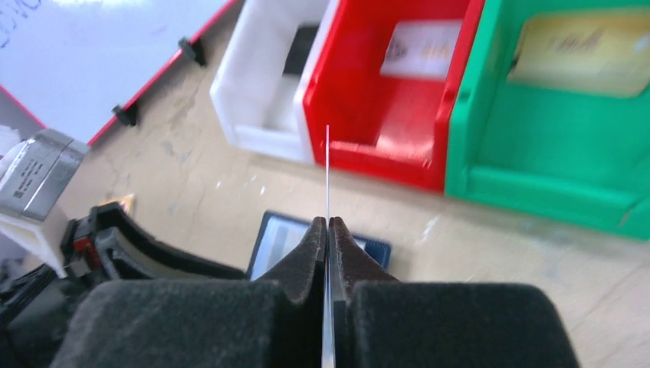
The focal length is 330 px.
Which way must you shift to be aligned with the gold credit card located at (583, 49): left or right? right
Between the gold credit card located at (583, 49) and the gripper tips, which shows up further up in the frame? the gold credit card located at (583, 49)
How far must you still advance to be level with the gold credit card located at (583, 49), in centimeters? 15.7cm
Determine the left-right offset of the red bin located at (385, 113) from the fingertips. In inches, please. right 2.2in
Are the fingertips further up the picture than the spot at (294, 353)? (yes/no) yes
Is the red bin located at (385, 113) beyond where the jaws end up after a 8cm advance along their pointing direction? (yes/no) yes
